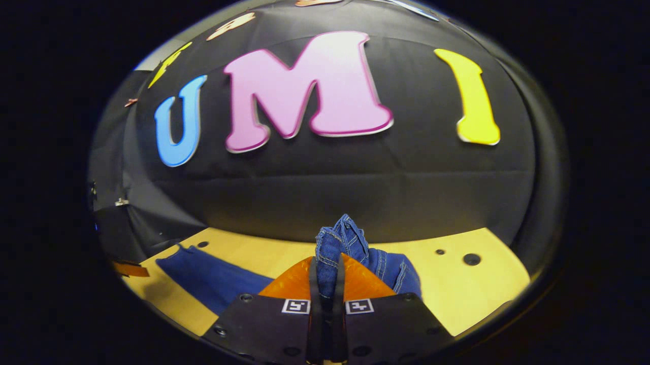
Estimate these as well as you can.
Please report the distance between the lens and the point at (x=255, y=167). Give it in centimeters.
approx. 34.9 cm
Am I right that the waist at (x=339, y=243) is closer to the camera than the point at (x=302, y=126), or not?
yep
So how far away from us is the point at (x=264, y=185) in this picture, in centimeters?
approx. 36.6 cm
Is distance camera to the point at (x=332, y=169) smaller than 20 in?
yep
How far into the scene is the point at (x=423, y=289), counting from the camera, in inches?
approx. 8.3 in
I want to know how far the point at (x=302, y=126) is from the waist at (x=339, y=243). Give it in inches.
approx. 10.0 in
